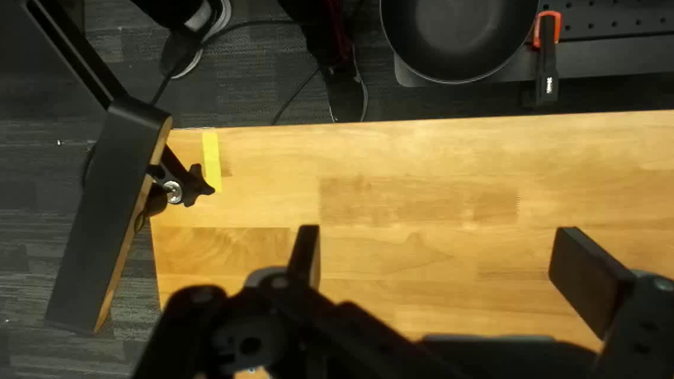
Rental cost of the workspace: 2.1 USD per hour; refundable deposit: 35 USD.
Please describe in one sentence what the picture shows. The picture shows an overhead view of a mostly bare wooden tabletop with black gripper parts in the foreground, a dark pan beyond the far edge, and a person's feet on the dark floor.
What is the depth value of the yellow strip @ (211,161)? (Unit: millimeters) That's 662 mm.
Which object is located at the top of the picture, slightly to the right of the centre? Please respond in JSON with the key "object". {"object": "pan"}
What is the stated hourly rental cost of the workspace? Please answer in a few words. 2.1 USD per hour
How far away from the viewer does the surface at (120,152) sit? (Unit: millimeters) It's 302 mm away.
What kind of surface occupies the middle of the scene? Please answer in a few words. A light wooden tabletop
